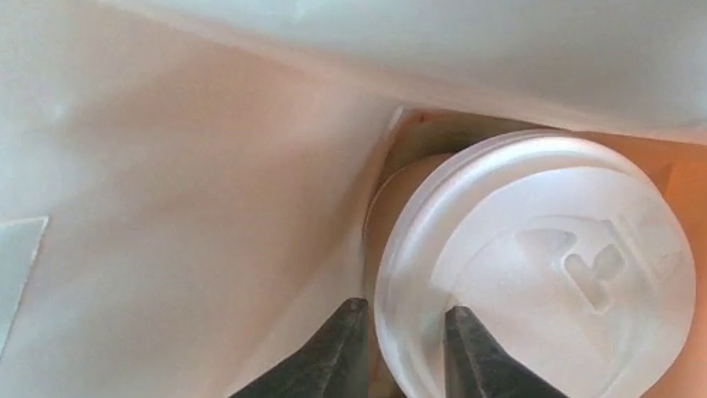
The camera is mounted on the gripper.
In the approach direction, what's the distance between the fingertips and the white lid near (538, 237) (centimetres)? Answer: Around 1.8 centimetres
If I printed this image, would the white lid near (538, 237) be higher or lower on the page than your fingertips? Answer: Higher
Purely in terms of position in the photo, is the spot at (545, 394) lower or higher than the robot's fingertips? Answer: Lower
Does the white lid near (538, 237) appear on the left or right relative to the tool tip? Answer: Right
